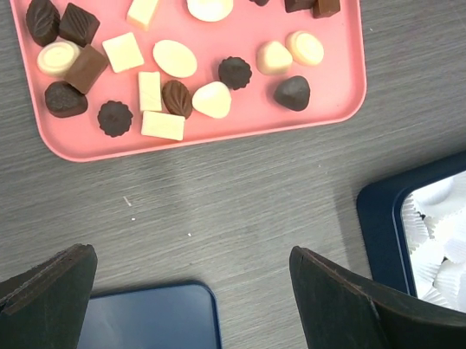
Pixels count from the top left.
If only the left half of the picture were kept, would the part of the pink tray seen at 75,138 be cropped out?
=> no
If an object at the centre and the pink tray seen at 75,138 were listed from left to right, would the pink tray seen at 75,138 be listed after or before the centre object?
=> before
